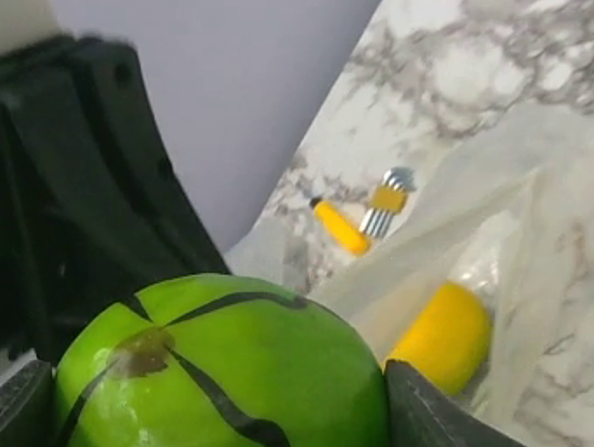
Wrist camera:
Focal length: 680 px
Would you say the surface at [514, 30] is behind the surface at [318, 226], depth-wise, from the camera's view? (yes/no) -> No.
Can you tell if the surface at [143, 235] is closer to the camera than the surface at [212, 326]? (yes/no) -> No.
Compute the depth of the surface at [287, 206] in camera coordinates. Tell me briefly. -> Around 27.5 inches.
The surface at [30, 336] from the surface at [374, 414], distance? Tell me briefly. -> Approximately 5.5 inches.
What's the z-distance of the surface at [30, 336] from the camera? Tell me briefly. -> Around 8.6 inches.
